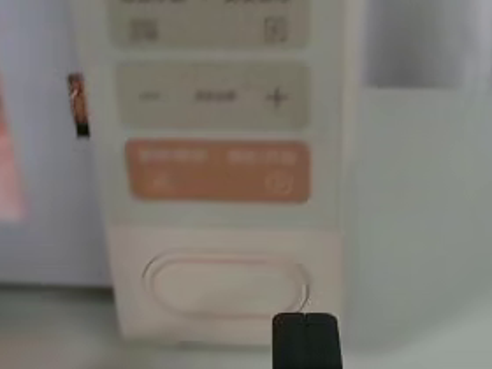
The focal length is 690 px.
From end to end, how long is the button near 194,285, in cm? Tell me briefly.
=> Physically, the button near 194,285 is about 5.7 cm in length.
